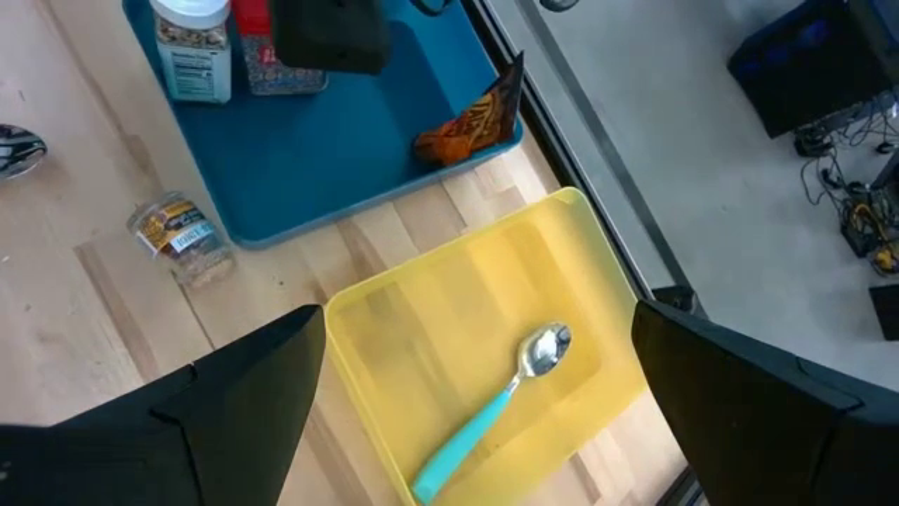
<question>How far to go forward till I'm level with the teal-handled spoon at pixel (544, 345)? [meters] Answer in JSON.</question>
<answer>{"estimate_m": 0.261}</answer>
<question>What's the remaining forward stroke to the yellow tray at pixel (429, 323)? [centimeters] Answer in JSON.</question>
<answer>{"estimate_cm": 24.7}</answer>
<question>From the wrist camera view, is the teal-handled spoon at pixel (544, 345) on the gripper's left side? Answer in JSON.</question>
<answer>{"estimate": false}</answer>
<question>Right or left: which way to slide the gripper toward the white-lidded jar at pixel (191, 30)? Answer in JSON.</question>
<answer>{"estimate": "left"}</answer>
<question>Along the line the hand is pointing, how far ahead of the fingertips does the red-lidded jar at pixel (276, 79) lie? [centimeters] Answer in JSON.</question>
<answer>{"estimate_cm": 27.9}</answer>
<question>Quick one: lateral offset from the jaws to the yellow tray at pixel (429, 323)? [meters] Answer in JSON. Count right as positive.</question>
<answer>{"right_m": -0.027}</answer>
